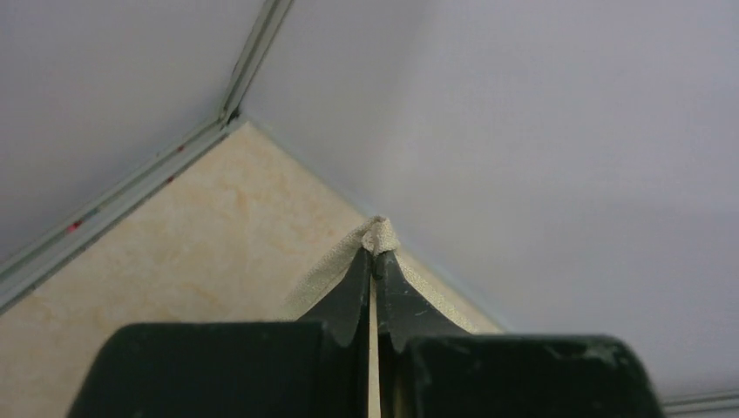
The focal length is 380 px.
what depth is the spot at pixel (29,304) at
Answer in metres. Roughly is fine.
0.42

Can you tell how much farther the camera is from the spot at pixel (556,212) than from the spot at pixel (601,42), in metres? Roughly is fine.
0.18

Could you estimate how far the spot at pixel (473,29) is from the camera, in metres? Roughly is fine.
0.54

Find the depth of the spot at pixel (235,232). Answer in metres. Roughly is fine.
0.61

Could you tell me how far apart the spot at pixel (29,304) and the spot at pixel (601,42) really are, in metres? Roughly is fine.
0.78

